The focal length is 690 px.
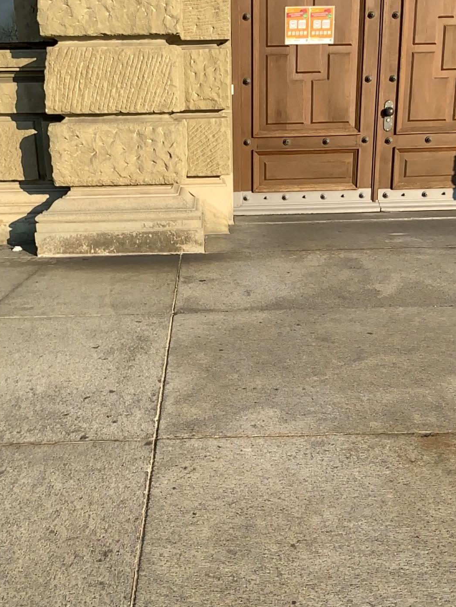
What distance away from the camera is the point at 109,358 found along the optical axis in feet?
10.2

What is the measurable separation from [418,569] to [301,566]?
293mm

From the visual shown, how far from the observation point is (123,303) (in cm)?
388

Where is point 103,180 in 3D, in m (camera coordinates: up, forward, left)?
(0.89, 4.98, 0.90)

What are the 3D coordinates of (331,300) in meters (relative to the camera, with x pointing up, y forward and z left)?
(0.02, 3.92, -0.58)

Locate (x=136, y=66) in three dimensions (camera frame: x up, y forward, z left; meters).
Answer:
(1.65, 4.79, 0.64)

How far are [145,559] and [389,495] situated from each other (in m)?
0.75

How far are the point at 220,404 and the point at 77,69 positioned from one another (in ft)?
10.2

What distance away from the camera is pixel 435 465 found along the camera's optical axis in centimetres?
222

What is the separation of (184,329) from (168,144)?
196 cm

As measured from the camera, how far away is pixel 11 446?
2.39m

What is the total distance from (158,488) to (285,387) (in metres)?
0.84

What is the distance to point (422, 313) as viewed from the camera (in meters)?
3.67

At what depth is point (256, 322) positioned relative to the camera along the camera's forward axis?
3.55 meters

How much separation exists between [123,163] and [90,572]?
3.63 meters

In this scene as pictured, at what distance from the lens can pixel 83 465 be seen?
88.9 inches

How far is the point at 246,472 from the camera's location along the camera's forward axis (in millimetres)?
2199

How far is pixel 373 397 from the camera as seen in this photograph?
8.88 ft
